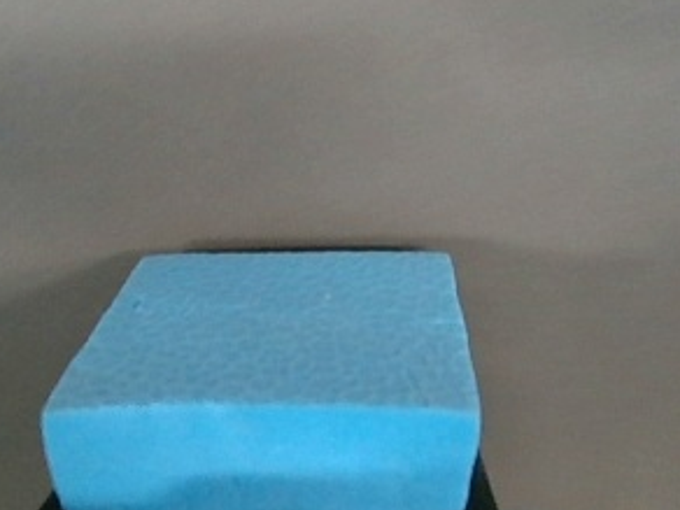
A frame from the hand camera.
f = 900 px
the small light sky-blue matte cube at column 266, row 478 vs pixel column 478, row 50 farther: Pixel column 478, row 50
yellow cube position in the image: Yellow cube not visible
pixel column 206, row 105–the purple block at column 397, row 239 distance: No purple block in view
